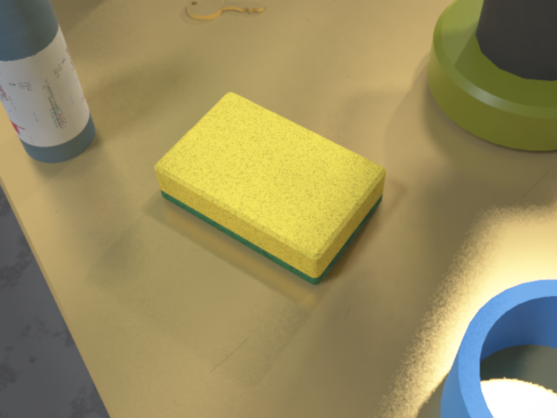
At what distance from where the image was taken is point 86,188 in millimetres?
415

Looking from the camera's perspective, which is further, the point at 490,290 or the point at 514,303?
the point at 490,290

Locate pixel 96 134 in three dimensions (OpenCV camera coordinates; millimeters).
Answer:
(-110, -45, 439)

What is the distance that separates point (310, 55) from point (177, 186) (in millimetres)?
144

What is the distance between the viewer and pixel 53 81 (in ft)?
1.25

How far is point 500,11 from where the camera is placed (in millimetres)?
388

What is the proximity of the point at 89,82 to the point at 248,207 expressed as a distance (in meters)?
0.16

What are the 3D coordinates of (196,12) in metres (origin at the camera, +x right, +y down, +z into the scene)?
(-0.056, -0.134, 0.496)

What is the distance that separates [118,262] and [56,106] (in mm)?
92

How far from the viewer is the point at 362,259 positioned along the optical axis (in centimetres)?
38.1

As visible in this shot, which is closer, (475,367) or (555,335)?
(475,367)

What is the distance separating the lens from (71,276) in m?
0.38

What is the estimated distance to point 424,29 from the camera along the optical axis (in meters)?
0.48

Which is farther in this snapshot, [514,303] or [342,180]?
[342,180]

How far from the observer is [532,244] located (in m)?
0.38

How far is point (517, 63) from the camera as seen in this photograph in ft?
1.31

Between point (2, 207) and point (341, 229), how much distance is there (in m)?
1.12
